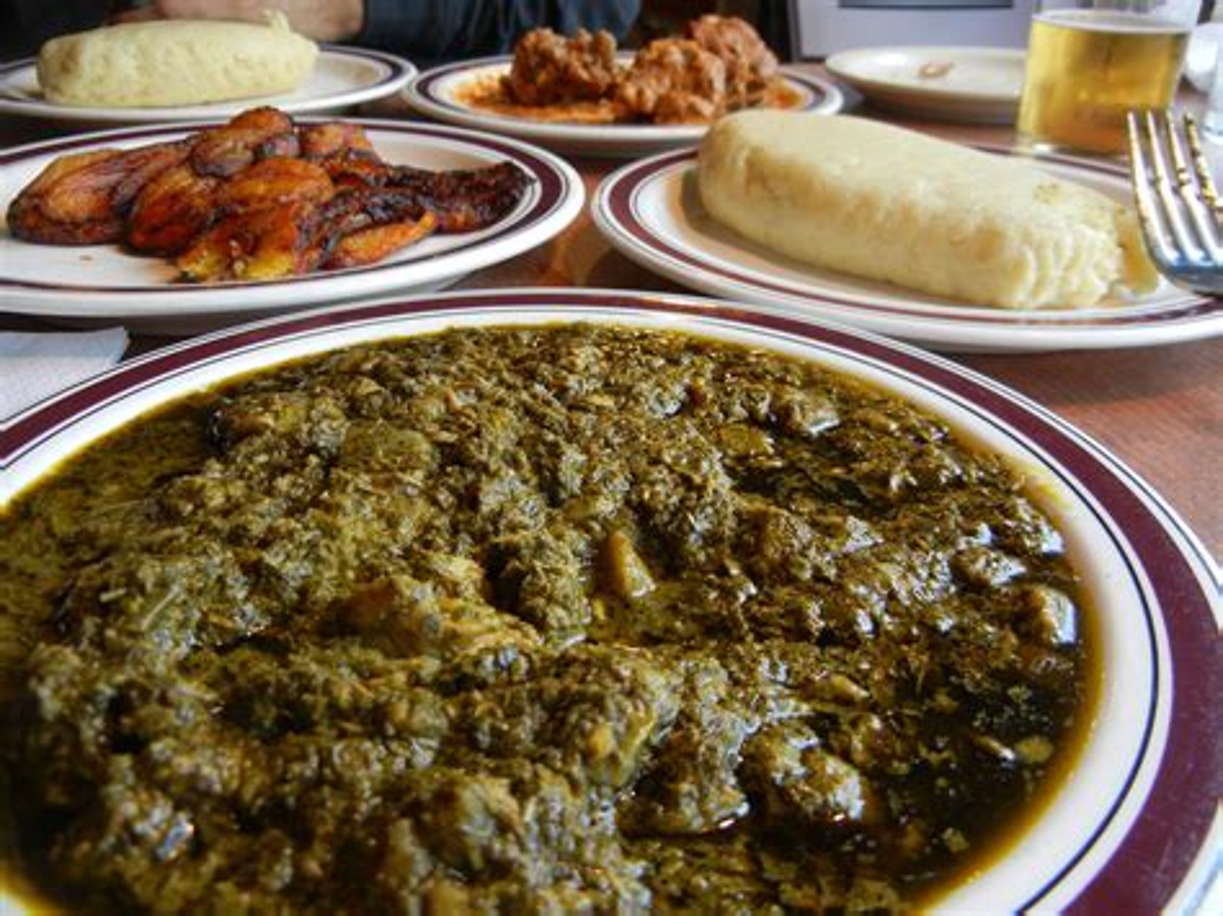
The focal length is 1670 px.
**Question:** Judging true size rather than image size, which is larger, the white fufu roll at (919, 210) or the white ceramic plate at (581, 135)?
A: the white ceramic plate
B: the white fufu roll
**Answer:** A

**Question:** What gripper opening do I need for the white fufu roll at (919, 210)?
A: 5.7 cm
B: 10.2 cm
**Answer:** A

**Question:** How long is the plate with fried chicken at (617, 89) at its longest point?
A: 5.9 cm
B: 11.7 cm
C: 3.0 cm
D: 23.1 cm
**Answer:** D

